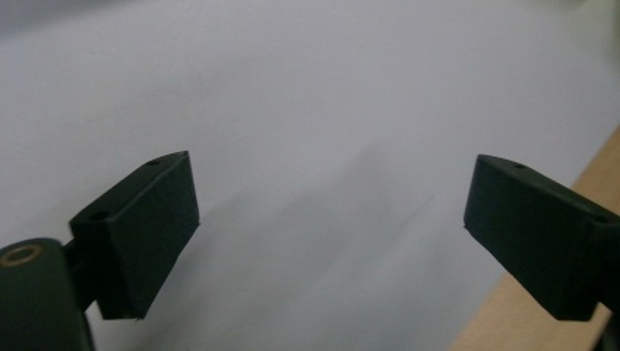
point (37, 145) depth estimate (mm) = 116
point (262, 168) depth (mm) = 133
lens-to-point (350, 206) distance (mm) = 135
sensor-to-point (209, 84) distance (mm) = 143
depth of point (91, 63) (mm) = 134
